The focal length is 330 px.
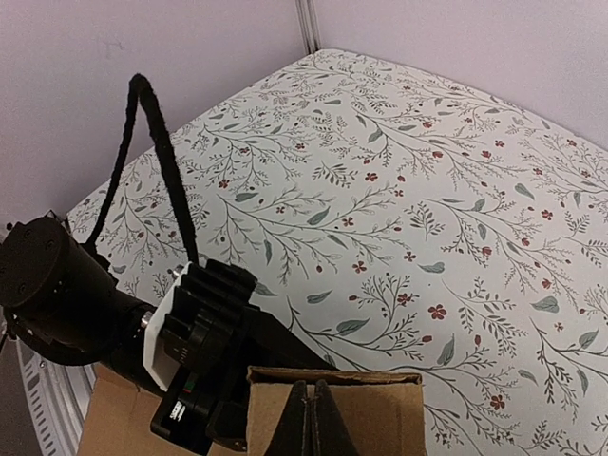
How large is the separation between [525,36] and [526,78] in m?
0.076

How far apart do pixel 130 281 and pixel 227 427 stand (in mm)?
301

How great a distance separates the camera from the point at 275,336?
0.568ft

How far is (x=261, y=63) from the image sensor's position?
707 mm

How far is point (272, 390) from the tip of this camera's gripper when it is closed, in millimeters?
12

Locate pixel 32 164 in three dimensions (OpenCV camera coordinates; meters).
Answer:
(-0.512, -0.115, 0.451)

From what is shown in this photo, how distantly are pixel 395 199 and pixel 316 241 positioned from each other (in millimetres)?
110

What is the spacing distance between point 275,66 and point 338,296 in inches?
25.19

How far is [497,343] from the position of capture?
0.251 metres

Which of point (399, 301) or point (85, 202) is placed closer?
point (399, 301)

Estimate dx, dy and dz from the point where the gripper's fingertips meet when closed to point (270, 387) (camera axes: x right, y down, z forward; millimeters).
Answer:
(-13, 0, 4)

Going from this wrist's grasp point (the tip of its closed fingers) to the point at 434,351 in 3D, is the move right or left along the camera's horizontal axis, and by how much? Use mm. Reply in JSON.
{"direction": "right", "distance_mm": 115}

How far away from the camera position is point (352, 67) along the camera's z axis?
24.95 inches

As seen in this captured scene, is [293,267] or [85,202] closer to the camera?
[293,267]

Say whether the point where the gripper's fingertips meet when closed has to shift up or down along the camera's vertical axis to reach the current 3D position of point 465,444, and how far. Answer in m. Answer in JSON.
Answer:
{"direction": "down", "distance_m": 0.127}

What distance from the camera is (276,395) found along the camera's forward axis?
0.095 metres

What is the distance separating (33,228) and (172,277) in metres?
0.233

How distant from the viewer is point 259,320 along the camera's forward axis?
177 millimetres

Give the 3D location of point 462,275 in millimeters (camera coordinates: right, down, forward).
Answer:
(160, 50, 303)

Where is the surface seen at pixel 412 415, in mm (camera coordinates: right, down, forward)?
(35, 62, 89)

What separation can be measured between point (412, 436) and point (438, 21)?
2.092 ft

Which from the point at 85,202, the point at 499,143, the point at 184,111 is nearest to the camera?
the point at 499,143

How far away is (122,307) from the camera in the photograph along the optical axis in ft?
0.593

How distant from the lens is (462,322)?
27.2 centimetres

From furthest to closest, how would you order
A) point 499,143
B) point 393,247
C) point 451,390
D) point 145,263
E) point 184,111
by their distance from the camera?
point 184,111 → point 499,143 → point 145,263 → point 393,247 → point 451,390

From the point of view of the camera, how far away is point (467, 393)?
0.755 feet

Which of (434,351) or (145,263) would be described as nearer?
(434,351)
